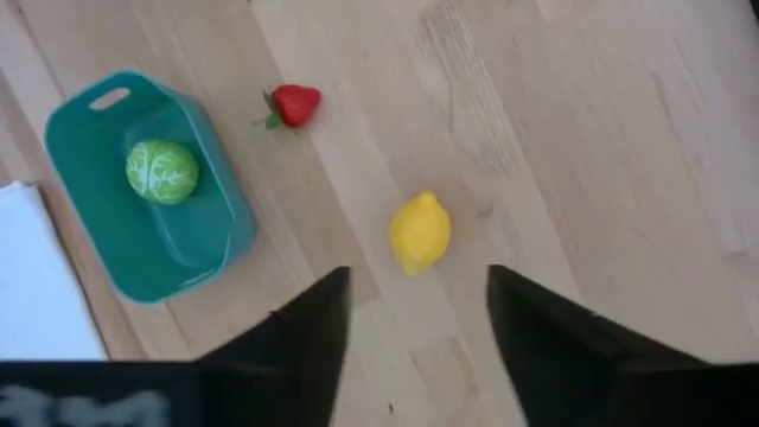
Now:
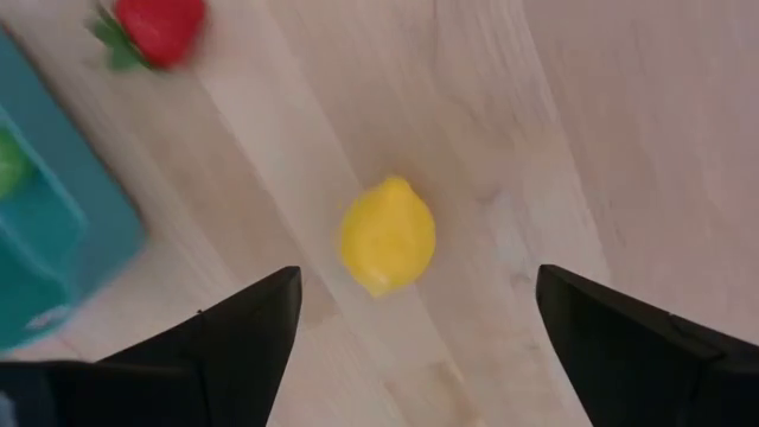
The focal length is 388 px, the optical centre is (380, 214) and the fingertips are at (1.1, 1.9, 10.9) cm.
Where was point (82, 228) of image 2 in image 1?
[233, 223]
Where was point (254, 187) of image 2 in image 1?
[333, 203]
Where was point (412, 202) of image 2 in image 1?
[436, 206]
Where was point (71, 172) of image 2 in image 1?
[229, 187]
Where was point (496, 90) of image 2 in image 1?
[487, 143]
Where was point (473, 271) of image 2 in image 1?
[476, 264]
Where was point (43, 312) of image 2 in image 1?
[196, 276]
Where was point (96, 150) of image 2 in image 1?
[237, 178]
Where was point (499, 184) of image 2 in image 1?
[492, 204]
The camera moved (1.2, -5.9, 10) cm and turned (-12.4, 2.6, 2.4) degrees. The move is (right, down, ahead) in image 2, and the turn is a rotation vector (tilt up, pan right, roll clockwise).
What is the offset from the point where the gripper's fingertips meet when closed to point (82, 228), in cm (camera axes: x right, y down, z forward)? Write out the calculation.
Match in image 1: (233, 223)
Lens distortion: small
With the camera's turn undone = (233, 223) rotated by (12.4, -2.6, -2.4) degrees = (208, 144)
Disparity in x = 208 - 82 = 126 px
Pixels from centre = 208 - 380 = -172 px
Depth = (focal length * move right - pixels from centre * move ahead) / disparity = (388 * 1.2 - (-172) * 10) / 126 = (465.6 - (-1720)) / 126 = 2185.6 / 126 = 17.3 cm
Right of the camera ≈ -13.5 cm
Down from the camera ≈ 0.6 cm
Offset = (right, down, depth) - fingertips = (-13.5, 0.6, 17.3) - (1.1, 1.9, 10.9) = (-14.6, -1.3, 6.4) cm
Would the fingertips close on that exact spot? no
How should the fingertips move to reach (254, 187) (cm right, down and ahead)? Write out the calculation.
Match in image 1: (333, 203)
Lens distortion: small
With the camera's turn undone = (333, 203) rotated by (12.4, -2.6, -2.4) degrees = (311, 119)
Disparity in y = 119 - 187 = -68 px
Pixels from centre = 119 - 214 = -95 px
Depth = (focal length * move down - pixels from centre * move ahead) / disparity = (388 * (-5.9) - (-95) * 10) / (-68) = (-2289.2 - (-950)) / (-68) = -1339.2 / (-68) = 19.7 cm
Right of the camera = (x - centre x) * depth / focal length = (254 - 380) * 19.7 / 388 = -6.4 cm
Down from the camera = (y - centre y) * depth / focal length = (187 - 214) * 19.7 / 388 = -1.4 cm
Offset = (right, down, depth) - fingertips = (-6.4, -1.4, 19.7) - (1.1, 1.9, 10.9) = (-7.5, -3.3, 8.8) cm
Would the fingertips close on that exact spot? no
